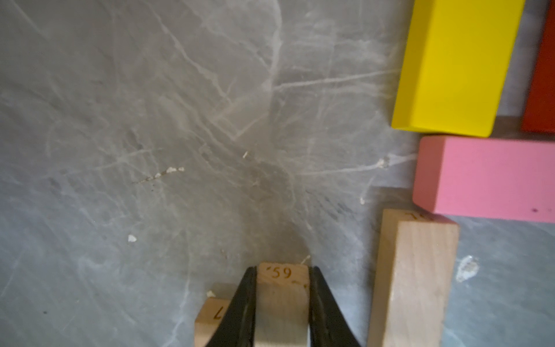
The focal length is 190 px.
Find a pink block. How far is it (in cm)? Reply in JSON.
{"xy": [478, 177], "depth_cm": 7.4}
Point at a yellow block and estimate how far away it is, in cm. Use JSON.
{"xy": [461, 34], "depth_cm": 6.8}
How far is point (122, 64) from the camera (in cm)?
9.1
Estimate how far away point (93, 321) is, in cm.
11.0
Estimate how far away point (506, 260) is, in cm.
9.2
